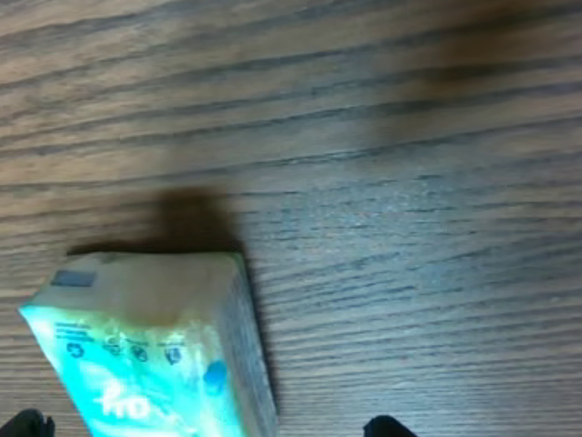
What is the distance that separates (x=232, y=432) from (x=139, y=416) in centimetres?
2.4

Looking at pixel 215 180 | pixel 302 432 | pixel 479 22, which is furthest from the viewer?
pixel 302 432

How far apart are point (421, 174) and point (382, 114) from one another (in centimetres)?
1.6

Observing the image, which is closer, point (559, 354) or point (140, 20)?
point (140, 20)

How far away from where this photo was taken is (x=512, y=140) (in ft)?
0.36

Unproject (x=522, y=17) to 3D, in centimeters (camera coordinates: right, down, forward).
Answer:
(3.9, -3.4, 9.9)

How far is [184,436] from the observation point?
0.13 m

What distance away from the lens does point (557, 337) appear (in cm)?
13.9

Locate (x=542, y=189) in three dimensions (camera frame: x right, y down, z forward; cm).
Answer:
(5.0, -0.6, 11.7)

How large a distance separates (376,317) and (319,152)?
5.0cm

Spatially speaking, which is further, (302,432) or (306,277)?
(302,432)

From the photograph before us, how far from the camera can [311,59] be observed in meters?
0.11

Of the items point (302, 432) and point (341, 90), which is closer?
point (341, 90)

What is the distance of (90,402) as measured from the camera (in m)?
0.13

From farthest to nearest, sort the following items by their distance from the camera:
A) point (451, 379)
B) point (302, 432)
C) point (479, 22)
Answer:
point (302, 432) > point (451, 379) > point (479, 22)

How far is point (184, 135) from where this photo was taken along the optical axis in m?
0.12

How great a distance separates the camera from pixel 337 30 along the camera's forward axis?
4.03 inches

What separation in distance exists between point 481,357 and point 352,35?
3.56 inches

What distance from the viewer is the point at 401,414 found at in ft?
0.54

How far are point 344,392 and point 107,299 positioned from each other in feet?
0.26

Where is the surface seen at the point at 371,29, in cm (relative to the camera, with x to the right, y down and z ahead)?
(1.4, -3.4, 10.2)

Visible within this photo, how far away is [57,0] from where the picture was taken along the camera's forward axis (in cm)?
10.3

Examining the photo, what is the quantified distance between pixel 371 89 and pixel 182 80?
0.04 meters
